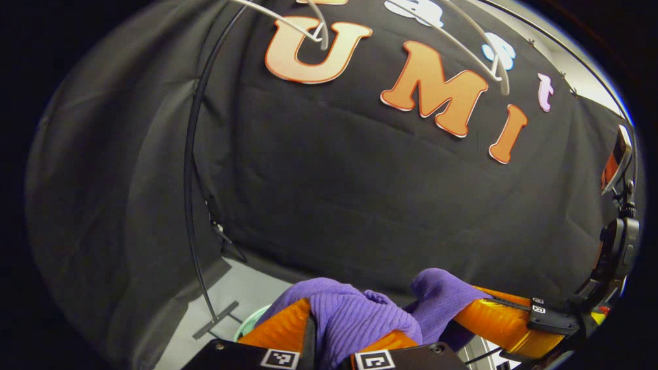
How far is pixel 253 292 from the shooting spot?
2.782ft

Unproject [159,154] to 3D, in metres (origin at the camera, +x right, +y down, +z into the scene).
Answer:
(-0.551, -0.128, 0.503)

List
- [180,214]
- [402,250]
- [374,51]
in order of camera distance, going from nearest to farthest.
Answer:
[374,51]
[180,214]
[402,250]

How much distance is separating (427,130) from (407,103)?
0.389 feet

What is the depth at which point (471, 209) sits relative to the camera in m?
0.688

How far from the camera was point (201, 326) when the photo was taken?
0.576 metres

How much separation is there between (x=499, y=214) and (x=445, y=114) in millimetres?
521

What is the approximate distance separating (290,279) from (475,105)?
47.78 inches

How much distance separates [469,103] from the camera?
54.8cm

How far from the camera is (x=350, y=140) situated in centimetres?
65.4

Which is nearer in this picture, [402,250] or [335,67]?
[335,67]

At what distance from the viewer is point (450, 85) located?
533mm

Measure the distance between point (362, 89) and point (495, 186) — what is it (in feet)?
2.137

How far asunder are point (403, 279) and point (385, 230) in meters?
0.363

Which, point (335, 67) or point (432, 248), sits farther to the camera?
point (432, 248)

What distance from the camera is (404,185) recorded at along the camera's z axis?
69.9cm

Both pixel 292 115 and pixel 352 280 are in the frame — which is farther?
pixel 352 280

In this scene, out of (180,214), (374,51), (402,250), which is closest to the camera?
(374,51)

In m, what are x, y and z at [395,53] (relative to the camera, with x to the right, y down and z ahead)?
(0.206, -0.484, 0.513)

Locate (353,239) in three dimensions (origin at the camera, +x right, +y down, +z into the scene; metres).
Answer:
(0.100, 0.254, 0.820)

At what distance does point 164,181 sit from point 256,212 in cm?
41.2

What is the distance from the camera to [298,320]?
8.5 centimetres

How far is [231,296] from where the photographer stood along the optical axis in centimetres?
78.5
